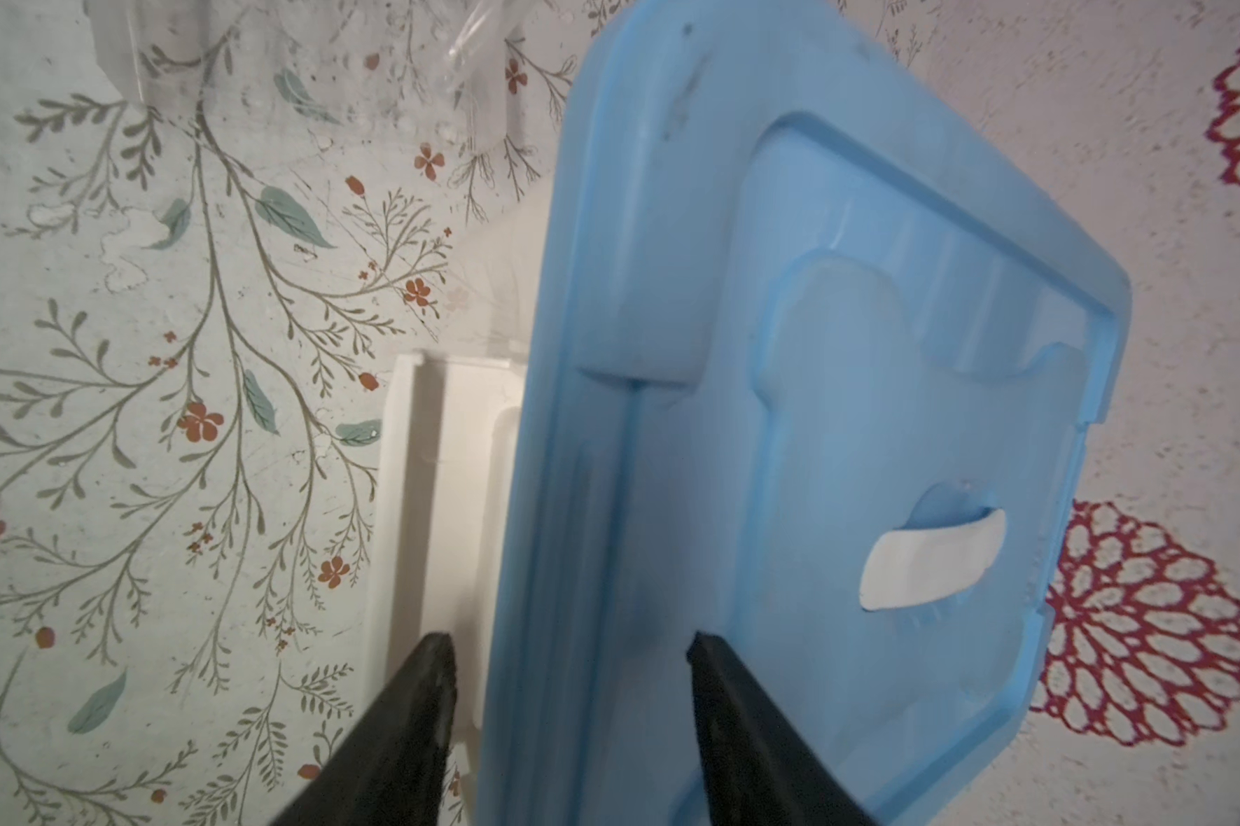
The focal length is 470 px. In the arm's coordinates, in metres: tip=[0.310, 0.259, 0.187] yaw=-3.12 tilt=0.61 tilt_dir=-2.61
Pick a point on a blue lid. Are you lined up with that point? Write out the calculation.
Blue lid: at (816, 350)
Going straight down, the gripper lands at: (568, 662)
Offset right in the image ≈ 0.059 m
Offset up in the image ≈ 0.057 m
Image right, in the arm's axes = (cos(yaw), sin(yaw)) = (cos(-3.12), sin(-3.12)) = (-1.000, -0.022)
Image up, in the arm's axes = (-sin(yaw), cos(yaw)) = (0.022, -1.000)
Move = offset right × image right + offset up × image up = 0.059 × (-1.000, -0.022) + 0.057 × (0.022, -1.000) = (-0.058, -0.058) m
New position = tip + move = (0.310, 0.259) + (-0.058, -0.058) = (0.252, 0.201) m
Length of the move = √((-0.058)² + (-0.058)²) = 0.082 m
Lined up (within 0.02 m)? 0.082 ≥ 0.02, so no
